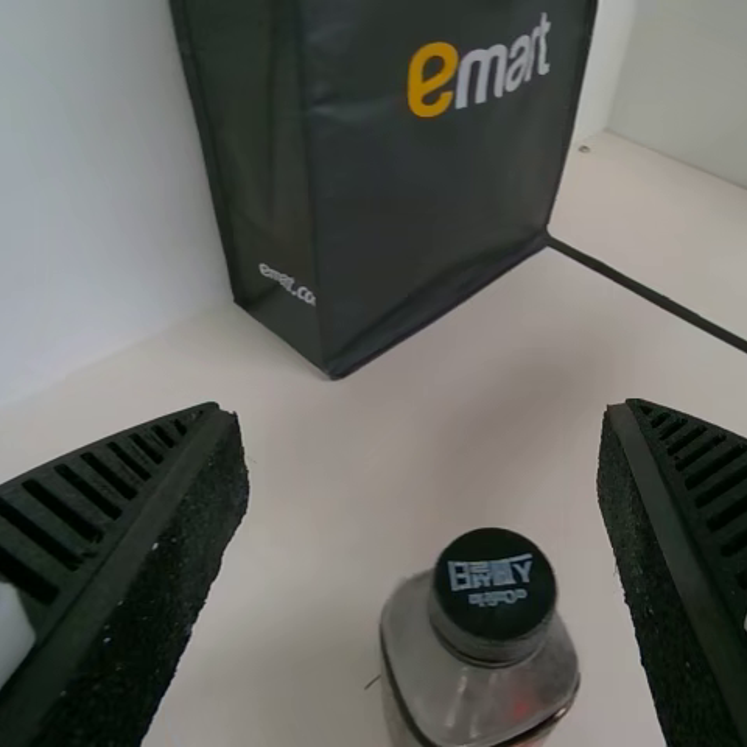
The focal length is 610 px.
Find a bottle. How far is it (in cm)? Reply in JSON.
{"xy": [480, 660], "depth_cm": 18.0}
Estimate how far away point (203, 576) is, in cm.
10.1
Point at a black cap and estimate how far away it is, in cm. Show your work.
Position in the image: (492, 598)
Opposite edges: (482, 660), (504, 530)
Size in the image = sqrt((504 - 482)^2 + (660 - 530)^2) = 132 px
Actual size: about 3.9 cm
Distance from the camera = focal length * actual size / size in the image = 610 * 3.9 / 132 = 18.0 cm
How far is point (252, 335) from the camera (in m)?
0.493
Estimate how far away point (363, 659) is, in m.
0.325
